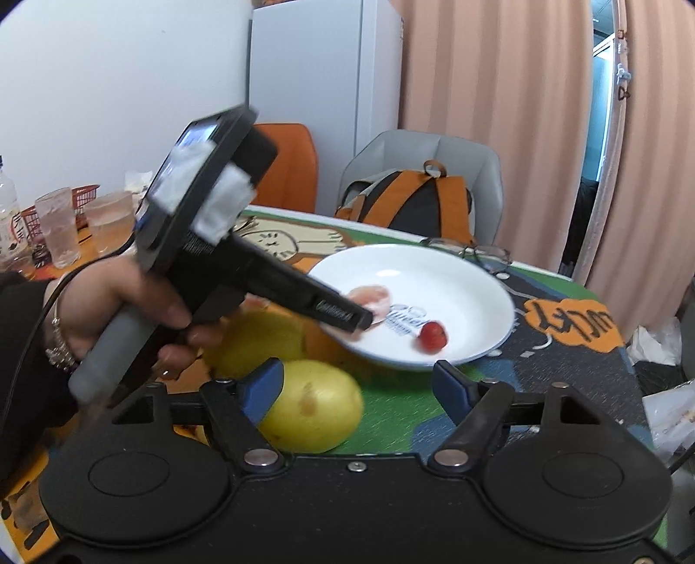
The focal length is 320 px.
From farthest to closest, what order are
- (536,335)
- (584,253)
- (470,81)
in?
1. (584,253)
2. (470,81)
3. (536,335)

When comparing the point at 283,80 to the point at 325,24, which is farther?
the point at 283,80

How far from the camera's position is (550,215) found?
1.301m

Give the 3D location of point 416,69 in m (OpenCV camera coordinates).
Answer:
(0.278, -0.999, 1.230)

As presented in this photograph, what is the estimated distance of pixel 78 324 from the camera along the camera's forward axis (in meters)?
0.127

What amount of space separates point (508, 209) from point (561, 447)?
1.530 meters

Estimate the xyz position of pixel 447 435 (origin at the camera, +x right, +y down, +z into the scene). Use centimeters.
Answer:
(6.5, 10.6, 20.7)

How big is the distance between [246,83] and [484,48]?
41.41 inches

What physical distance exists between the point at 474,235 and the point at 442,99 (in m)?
0.909

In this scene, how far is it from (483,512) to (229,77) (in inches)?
54.88

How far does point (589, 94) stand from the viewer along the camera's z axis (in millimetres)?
942

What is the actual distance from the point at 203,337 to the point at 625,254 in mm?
1746

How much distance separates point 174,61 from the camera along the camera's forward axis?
75.0 centimetres

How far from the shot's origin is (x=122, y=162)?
2.365 ft

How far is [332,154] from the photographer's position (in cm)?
110.9

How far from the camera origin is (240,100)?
111.8cm

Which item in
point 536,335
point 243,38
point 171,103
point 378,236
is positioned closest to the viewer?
point 536,335

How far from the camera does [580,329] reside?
32.2 centimetres

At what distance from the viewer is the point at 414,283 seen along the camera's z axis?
363 mm

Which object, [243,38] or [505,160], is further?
[505,160]

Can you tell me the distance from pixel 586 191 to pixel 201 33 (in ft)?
5.822

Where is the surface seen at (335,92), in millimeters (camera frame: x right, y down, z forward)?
(-75, -688, 1004)

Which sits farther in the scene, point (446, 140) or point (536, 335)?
point (446, 140)
